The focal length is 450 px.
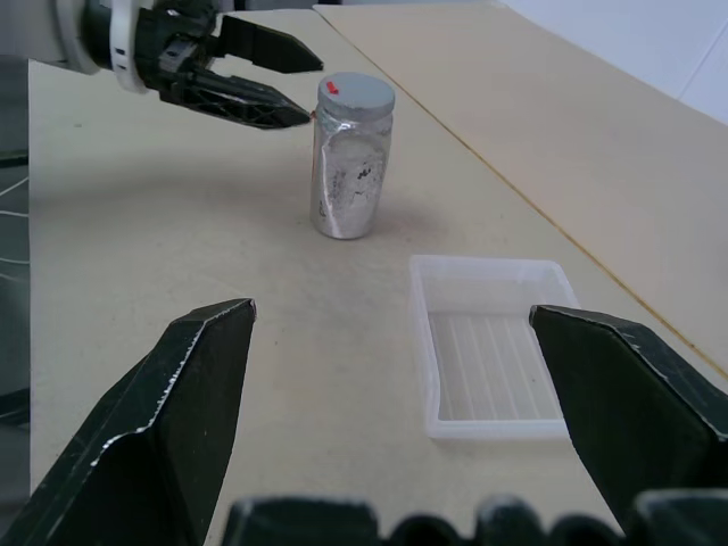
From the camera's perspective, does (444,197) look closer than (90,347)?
No

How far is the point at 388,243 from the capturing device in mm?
348

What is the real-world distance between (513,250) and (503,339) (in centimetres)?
9.4

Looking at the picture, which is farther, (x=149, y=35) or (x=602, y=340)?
(x=149, y=35)

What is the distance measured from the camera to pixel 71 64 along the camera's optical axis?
27.9 centimetres

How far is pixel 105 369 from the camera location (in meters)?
0.250

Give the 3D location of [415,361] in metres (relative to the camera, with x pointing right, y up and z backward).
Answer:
(0.035, -0.055, -0.277)

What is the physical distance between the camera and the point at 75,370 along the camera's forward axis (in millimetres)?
247

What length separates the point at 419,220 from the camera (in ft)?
1.219

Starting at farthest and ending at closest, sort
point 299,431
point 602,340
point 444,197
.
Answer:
point 444,197, point 299,431, point 602,340

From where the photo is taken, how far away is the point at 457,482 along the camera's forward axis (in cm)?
22.6

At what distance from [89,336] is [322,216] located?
0.552 feet

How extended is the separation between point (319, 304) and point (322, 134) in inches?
4.33

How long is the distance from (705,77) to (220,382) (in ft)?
2.559

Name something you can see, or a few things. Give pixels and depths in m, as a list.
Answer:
- jar [350, 171]: 0.303 m

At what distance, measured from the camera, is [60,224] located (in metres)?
0.320

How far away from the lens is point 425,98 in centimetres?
53.5

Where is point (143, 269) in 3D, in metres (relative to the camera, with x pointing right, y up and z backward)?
(-0.144, 0.001, -0.301)
